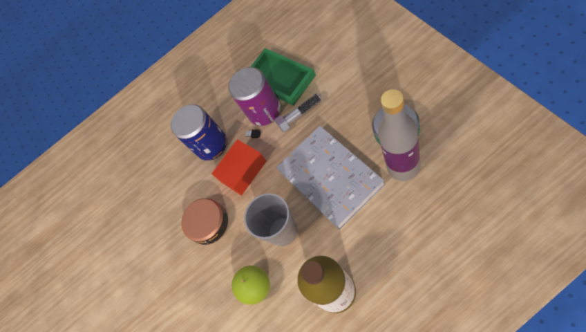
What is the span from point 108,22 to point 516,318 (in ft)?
7.432

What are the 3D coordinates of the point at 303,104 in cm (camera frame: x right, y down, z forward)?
(2.1, -12.3, 93.5)

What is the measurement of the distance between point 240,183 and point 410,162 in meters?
0.319

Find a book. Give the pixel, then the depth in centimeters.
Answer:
(330, 177), 85.5 centimeters

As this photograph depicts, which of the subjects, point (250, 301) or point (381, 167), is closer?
point (250, 301)

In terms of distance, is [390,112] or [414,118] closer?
[390,112]

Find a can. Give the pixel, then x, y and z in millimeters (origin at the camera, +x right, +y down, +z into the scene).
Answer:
(254, 96), at (-71, -129, 871)

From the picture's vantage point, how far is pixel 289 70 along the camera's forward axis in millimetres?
1002

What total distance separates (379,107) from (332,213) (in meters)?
0.235

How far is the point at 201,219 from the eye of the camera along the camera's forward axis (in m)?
0.878

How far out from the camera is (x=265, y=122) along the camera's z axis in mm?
952

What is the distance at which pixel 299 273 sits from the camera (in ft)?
2.276

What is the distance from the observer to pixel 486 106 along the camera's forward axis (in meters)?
0.849

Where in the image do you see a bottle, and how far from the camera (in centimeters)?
[399, 138], 70.1 centimeters

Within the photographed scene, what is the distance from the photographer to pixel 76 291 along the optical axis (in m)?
0.932

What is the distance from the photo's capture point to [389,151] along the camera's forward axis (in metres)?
0.739

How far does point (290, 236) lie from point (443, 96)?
1.275 ft

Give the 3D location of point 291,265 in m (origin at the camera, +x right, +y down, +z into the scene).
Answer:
(-0.002, 0.177, 0.830)

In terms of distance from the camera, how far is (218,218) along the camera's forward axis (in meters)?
0.869
